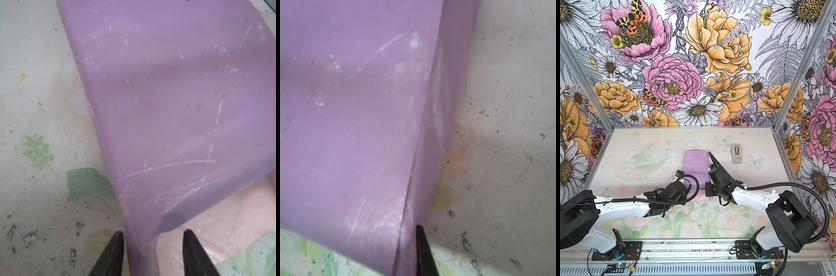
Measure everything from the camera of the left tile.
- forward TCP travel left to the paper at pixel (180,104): 33 mm
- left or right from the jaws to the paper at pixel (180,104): right
